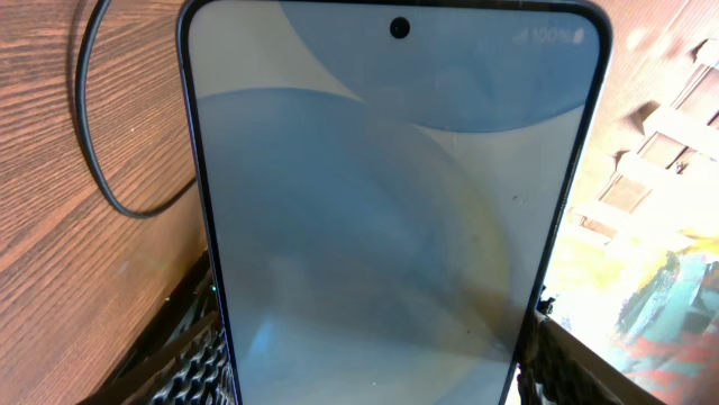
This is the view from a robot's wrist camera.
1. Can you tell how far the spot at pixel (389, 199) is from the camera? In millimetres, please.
77 mm
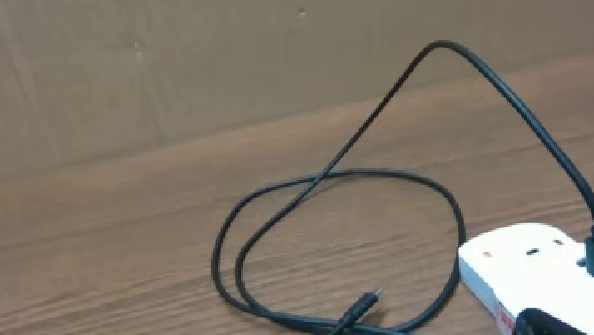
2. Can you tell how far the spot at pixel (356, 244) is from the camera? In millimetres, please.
408 mm
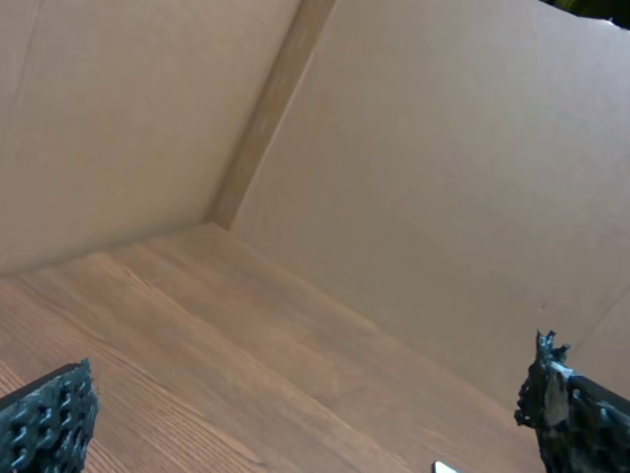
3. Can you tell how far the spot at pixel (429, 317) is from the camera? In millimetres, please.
984 mm
